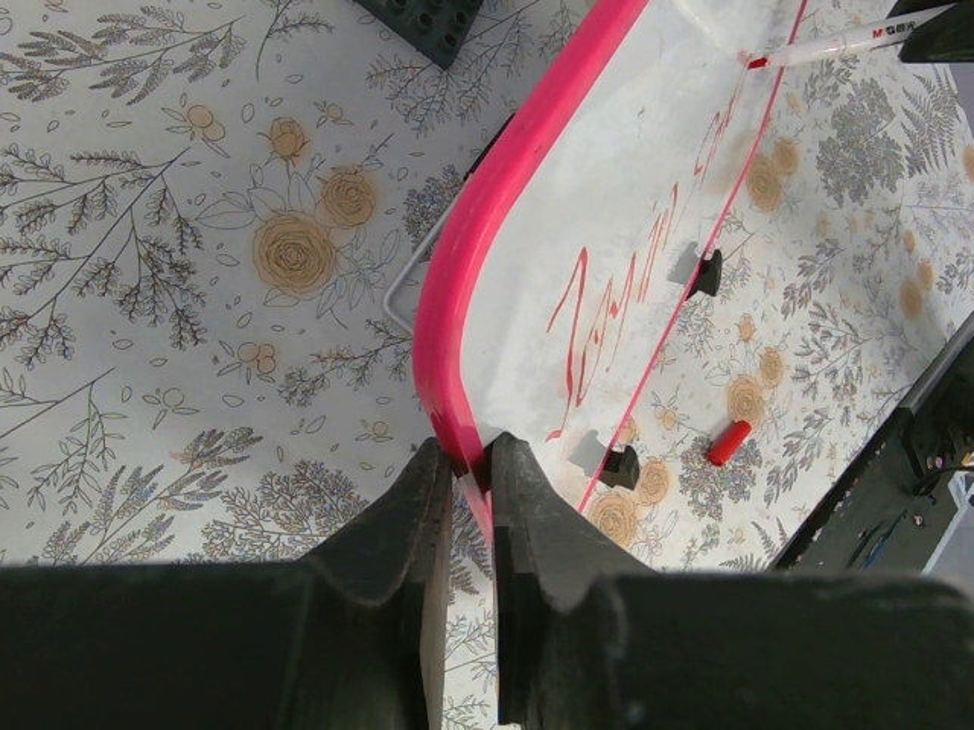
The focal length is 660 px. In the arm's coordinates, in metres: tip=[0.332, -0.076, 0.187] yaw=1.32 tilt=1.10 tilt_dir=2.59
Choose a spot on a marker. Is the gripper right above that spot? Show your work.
Marker: at (872, 37)
Spot straight below the gripper: (292, 458)
Gap right in the image ≈ 0.169 m
Gap up in the image ≈ 0.161 m
Image right, in the arm's axes = (cos(yaw), sin(yaw)) = (cos(1.32), sin(1.32)) = (0.248, 0.969)
Image up, in the arm's axes = (-sin(yaw), cos(yaw)) = (-0.969, 0.248)
Move = gap right × image right + gap up × image up = 0.169 × (0.248, 0.969) + 0.161 × (-0.969, 0.248) = (-0.114, 0.204) m
Target = tip + move = (0.332, -0.076) + (-0.114, 0.204) = (0.218, 0.128) m
Distance to move = √((-0.114)² + 0.204²) = 0.234 m
Lined up (within 0.02 m)? 0.234 ≥ 0.02, so no
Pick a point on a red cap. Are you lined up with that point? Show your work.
Red cap: at (729, 441)
Spot straight below the gripper: (292, 458)
Gap right in the image ≈ 0.293 m
Gap up in the image ≈ 0.013 m
Image right, in the arm's axes = (cos(yaw), sin(yaw)) = (cos(1.32), sin(1.32)) = (0.248, 0.969)
Image up, in the arm's axes = (-sin(yaw), cos(yaw)) = (-0.969, 0.248)
Move = gap right × image right + gap up × image up = 0.293 × (0.248, 0.969) + 0.013 × (-0.969, 0.248) = (0.060, 0.287) m
Target = tip + move = (0.332, -0.076) + (0.060, 0.287) = (0.392, 0.211) m
Distance to move = √(0.060² + 0.287²) = 0.293 m
Lined up (within 0.02 m)? 0.293 ≥ 0.02, so no
